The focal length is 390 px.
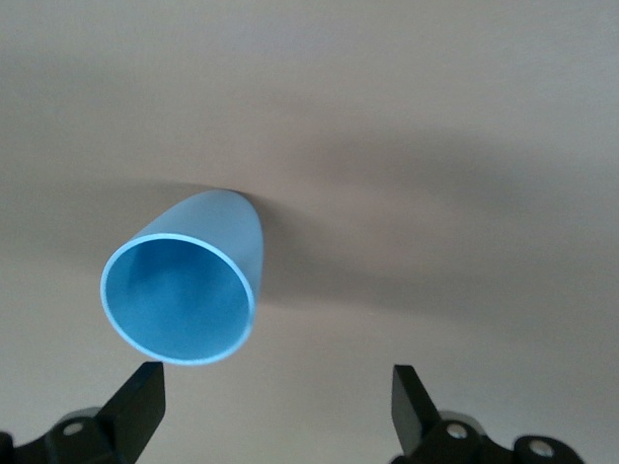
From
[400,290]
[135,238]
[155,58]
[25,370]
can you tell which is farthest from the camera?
[25,370]

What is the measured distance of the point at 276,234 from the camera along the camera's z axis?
0.288 m

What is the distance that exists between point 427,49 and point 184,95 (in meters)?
0.153

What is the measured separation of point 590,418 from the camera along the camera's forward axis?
0.353 metres

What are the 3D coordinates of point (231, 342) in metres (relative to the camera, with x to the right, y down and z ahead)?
(-0.041, 0.059, 0.207)

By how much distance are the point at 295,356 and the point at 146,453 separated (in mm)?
198

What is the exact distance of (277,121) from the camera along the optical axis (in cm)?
25.5

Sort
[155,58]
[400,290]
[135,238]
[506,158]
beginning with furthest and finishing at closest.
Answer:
[400,290] > [506,158] > [155,58] > [135,238]

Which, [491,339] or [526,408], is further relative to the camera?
[526,408]

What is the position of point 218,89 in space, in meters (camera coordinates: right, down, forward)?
(-0.058, -0.091, 0.248)

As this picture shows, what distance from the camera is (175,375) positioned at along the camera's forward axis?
34.6 cm

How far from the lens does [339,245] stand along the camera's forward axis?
0.290 metres

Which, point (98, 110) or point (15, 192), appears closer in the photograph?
point (98, 110)

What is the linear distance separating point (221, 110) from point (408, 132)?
12.3 centimetres

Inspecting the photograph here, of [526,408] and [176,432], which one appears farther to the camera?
[176,432]

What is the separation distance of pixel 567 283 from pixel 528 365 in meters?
0.082

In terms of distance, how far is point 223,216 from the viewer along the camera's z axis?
0.732 ft

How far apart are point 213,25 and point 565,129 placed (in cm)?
23.2

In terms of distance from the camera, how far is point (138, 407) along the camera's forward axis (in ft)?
0.415

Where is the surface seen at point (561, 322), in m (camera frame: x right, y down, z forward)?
(0.202, 0.073, 0.313)

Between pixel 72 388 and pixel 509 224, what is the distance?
39.7 centimetres

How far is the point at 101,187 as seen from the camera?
276 millimetres

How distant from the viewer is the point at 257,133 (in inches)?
10.18
